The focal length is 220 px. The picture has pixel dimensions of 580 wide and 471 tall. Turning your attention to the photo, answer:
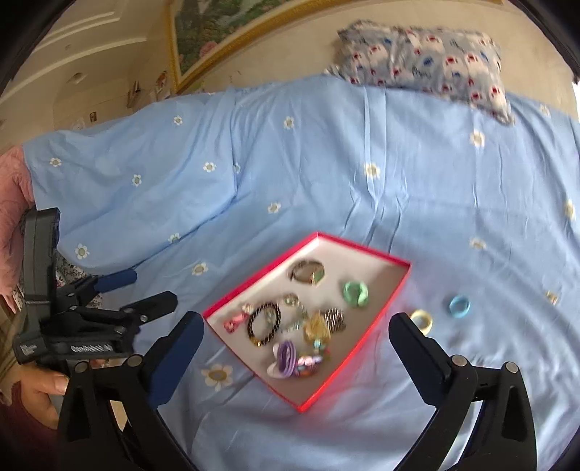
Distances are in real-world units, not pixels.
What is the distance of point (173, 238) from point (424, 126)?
32.44 inches

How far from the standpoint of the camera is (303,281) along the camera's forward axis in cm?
38.1

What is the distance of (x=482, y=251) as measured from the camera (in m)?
0.332

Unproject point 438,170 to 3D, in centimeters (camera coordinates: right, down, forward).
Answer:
(36.5, -19.7, 45.6)

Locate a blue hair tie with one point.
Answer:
(459, 306)

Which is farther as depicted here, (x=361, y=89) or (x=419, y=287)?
(x=361, y=89)

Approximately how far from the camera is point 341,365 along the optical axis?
219 millimetres

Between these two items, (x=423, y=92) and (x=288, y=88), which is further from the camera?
(x=288, y=88)

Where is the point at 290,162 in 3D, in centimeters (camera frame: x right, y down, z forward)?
(-1.4, -27.9, 68.9)

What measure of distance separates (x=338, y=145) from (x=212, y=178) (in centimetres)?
49.9

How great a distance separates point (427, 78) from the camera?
38.3 cm

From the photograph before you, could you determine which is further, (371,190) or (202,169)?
(202,169)

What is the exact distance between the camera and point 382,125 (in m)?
0.511

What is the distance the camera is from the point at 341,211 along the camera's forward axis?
582mm

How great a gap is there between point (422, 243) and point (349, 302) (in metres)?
0.213

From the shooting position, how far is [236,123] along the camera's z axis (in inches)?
31.87

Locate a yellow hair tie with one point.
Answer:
(422, 320)

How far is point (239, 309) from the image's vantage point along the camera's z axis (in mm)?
349

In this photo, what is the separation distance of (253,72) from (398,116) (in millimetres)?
830
